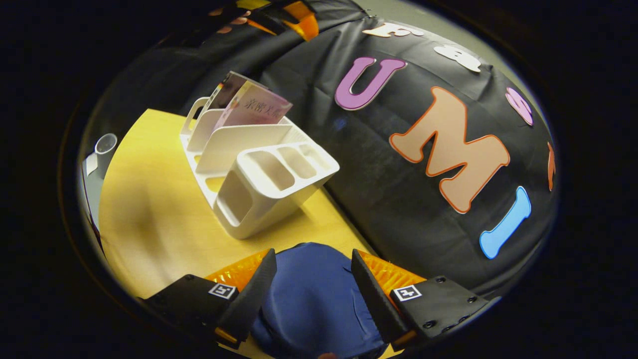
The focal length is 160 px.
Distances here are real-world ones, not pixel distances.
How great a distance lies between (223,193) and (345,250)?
14.74 inches

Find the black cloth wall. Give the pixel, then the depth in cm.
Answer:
(398, 209), 45.8 cm

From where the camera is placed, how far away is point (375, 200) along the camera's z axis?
511 mm

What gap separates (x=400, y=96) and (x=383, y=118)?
0.375 feet

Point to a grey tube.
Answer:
(104, 149)

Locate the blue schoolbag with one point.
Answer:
(311, 304)

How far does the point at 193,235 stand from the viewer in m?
0.19

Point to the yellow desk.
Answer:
[149,209]

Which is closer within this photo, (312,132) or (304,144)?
(304,144)

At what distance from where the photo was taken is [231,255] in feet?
0.71

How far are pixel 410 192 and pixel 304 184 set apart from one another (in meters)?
0.36

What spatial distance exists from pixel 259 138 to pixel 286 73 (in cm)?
61.7

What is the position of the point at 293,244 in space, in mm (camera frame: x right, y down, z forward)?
(-60, 155, 332)

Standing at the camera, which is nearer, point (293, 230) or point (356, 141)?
point (293, 230)

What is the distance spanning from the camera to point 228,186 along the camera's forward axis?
0.21 m

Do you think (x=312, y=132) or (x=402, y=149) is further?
(x=312, y=132)

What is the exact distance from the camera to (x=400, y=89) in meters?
0.39

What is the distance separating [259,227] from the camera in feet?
0.83

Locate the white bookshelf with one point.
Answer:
[259, 169]

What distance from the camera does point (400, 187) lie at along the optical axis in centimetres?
44.8

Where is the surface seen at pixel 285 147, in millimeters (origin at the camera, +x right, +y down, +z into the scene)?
(-66, -80, 297)

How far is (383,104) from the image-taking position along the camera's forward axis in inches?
17.31
